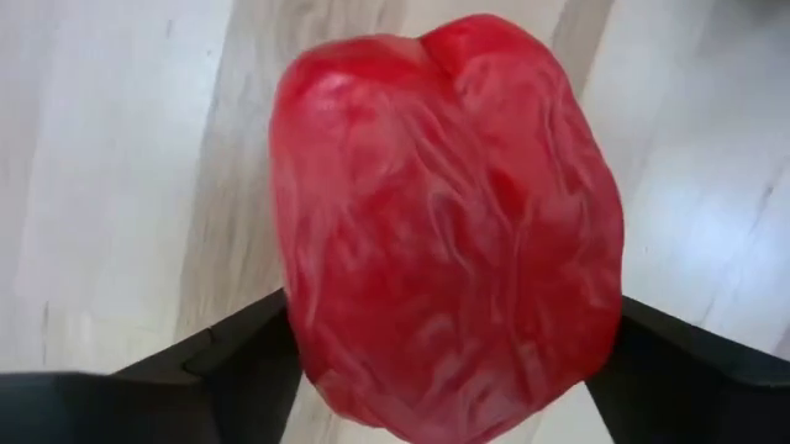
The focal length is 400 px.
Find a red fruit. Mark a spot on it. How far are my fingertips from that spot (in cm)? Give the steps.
Where the fingertips would meet: pixel (436, 296), depth ~ 11.0 cm
Red fruit: pixel (444, 222), depth ~ 6.7 cm
Ahead = object depth - fingertip depth = 6.7 - 11.0 = -4.3 cm
Right of the fingertips ~ -0.2 cm
Down from the fingertips ~ -2.0 cm
Distance = sqrt(ahead**2 + right**2 + down**2) = sqrt((-4.3)**2 + (-0.2)**2 + (-2.0)**2) = 4.7 cm
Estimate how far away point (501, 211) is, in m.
0.07
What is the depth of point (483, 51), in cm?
7.1
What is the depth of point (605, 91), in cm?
12.2
